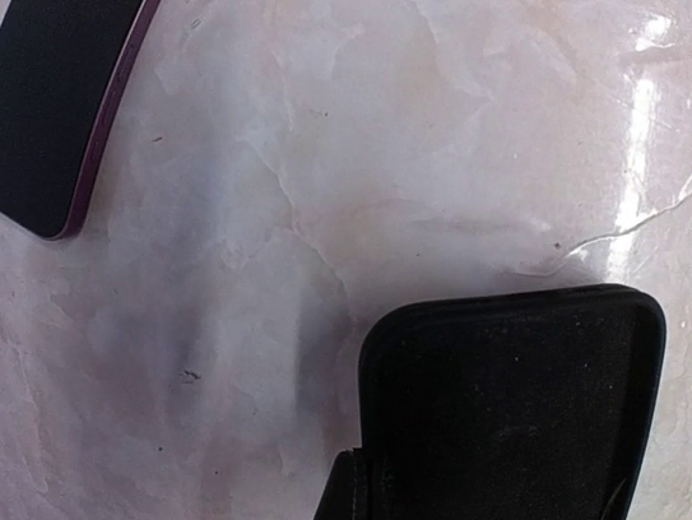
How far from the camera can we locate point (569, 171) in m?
0.107

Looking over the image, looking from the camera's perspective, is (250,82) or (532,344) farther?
(250,82)

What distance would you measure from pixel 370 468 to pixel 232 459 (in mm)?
67

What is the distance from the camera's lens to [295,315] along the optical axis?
12.6 centimetres

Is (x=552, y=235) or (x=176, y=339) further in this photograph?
(x=176, y=339)

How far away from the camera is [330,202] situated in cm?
11.9

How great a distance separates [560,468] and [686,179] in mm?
88

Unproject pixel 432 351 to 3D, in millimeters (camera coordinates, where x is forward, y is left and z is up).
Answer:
(92, -18, -19)

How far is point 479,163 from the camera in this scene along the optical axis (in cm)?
11.1

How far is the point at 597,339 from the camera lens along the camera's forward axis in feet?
0.306

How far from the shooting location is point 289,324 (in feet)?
0.414

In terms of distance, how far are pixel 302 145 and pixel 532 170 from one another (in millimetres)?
61

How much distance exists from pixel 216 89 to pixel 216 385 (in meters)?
0.089

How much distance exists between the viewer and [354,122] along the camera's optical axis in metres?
0.115

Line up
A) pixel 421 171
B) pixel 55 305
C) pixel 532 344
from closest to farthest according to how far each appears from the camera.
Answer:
pixel 532 344 → pixel 421 171 → pixel 55 305

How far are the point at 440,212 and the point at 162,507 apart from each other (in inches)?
5.89

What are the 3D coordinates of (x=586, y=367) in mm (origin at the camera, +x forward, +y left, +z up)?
(94, -57, -26)

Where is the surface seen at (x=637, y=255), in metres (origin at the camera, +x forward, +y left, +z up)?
(0.107, -0.081, 0.001)

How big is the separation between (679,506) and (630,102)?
141 millimetres

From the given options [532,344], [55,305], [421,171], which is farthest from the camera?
[55,305]

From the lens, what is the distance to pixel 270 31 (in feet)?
0.376

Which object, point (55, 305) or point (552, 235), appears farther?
point (55, 305)

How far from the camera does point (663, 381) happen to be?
0.362 ft
